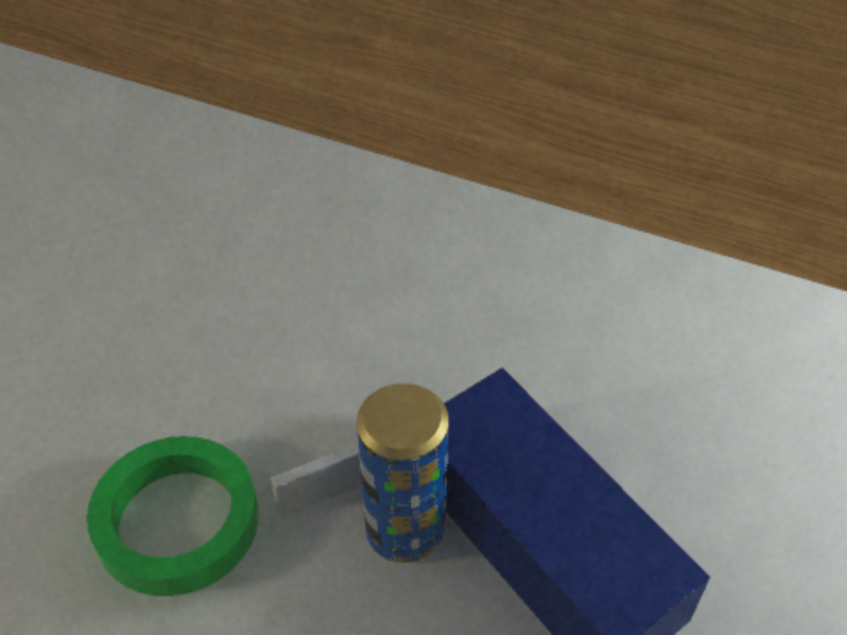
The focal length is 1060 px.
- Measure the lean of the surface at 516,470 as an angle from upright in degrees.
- 90°
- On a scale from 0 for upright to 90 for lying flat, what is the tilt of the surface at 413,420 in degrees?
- 90°
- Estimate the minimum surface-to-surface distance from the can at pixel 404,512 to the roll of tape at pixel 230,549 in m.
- 0.072m
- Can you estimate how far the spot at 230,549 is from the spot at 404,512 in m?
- 0.120m
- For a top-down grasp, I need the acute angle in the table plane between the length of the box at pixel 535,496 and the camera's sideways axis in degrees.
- 53°
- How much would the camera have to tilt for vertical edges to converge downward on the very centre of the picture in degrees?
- 40°
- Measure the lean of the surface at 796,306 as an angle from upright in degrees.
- 90°
